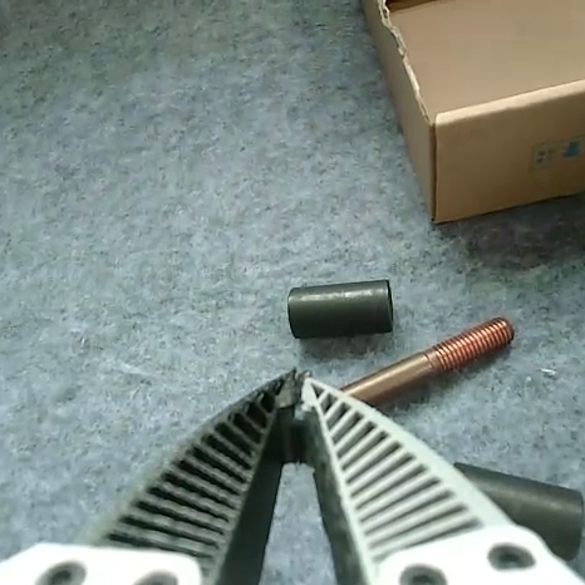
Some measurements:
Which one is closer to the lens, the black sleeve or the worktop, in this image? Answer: The black sleeve
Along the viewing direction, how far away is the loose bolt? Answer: About 7.1 in
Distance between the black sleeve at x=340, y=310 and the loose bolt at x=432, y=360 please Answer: About 1.3 in
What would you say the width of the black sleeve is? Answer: About 0.7 in
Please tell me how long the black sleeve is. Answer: About 1.4 in
